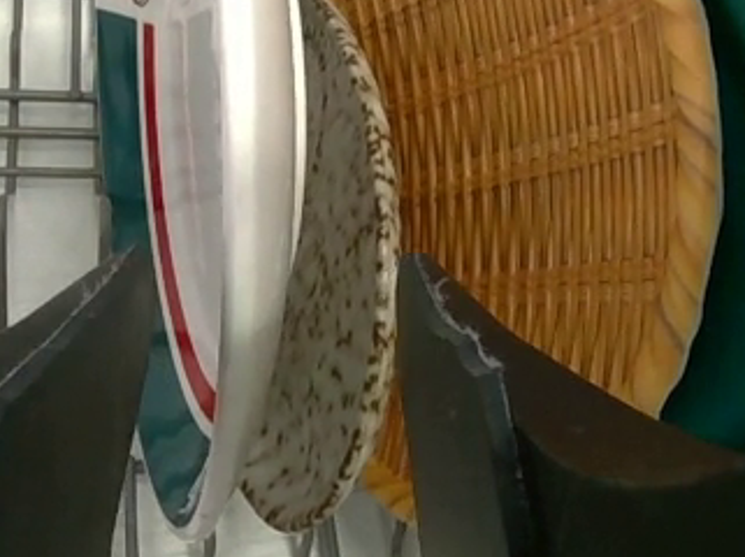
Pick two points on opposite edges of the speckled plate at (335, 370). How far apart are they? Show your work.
Real span ~ 11.3 cm
Edge pixels: (306, 526), (360, 51)
Span in the image = sqrt((360 - 306)**2 + (526 - 51)**2) = 478 px
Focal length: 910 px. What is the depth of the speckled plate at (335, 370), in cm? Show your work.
Distance from the camera = focal length * real span / span in the image = 910 * 11.3 / 478 = 21.5 cm
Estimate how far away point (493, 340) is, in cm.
10.3
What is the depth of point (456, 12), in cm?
24.5
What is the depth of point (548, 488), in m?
0.061
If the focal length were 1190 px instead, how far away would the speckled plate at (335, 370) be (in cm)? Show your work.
Distance from the camera = focal length * real span / span in the image = 1190 * 11.3 / 478 = 28.1 cm
